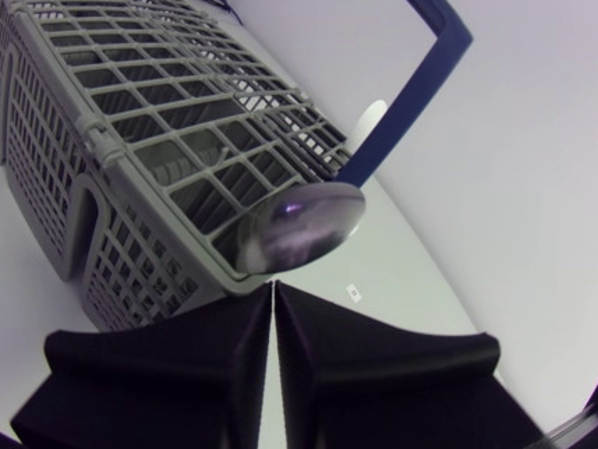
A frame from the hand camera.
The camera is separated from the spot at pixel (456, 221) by 49.6cm.
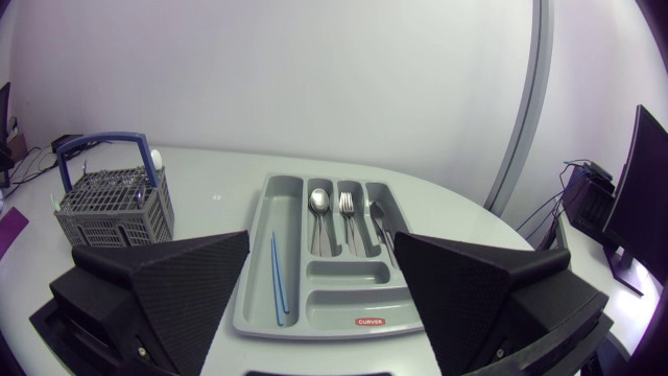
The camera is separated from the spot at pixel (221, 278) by 7.4cm.
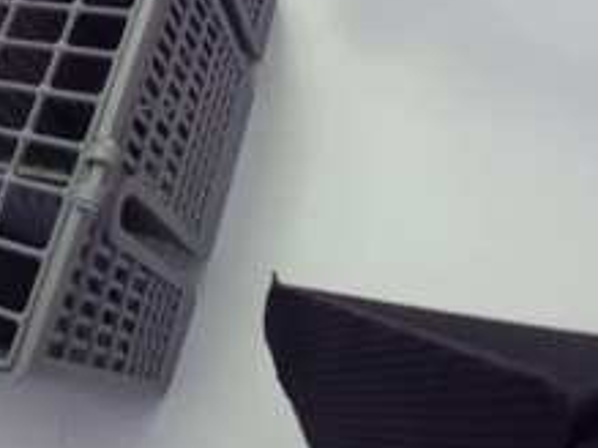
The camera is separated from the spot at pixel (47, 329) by 14.3cm.
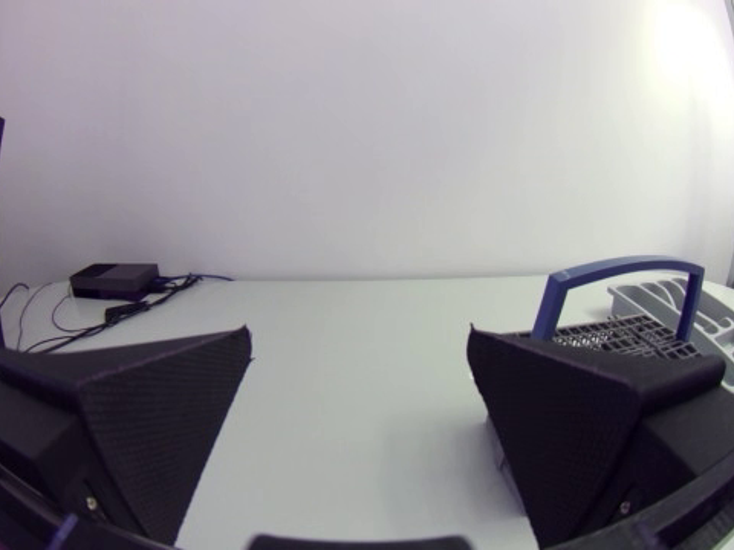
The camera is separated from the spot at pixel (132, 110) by 64.9cm.
